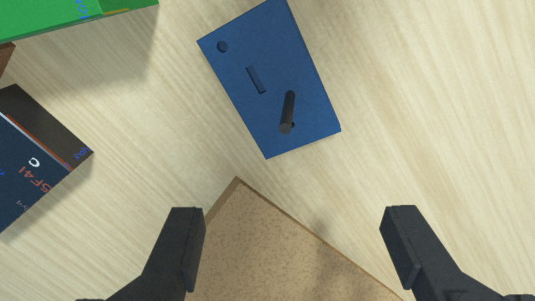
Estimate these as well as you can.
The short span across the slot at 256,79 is 0.4 cm.
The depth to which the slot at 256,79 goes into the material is 0.3 cm.
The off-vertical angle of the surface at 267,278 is 58°.
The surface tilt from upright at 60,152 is 0°.
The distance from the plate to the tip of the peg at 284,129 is 4.0 cm.
